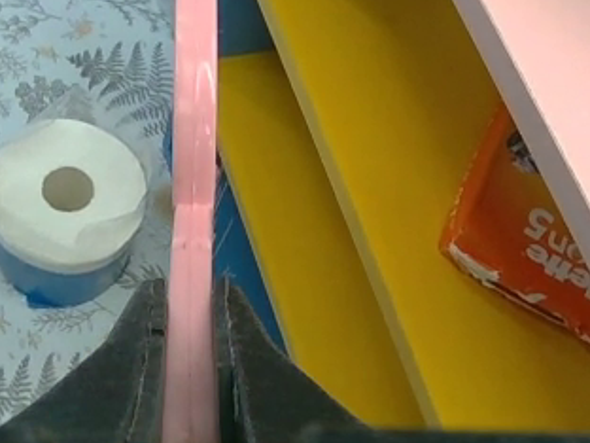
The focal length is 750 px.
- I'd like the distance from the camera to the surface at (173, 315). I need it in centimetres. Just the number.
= 12.1
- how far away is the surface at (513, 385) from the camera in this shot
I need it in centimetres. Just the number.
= 33.9
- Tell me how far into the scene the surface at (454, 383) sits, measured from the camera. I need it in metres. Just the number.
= 0.332
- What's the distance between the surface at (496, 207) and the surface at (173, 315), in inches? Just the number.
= 10.0
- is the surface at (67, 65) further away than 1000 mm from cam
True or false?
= false
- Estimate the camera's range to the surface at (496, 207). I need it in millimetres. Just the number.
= 350
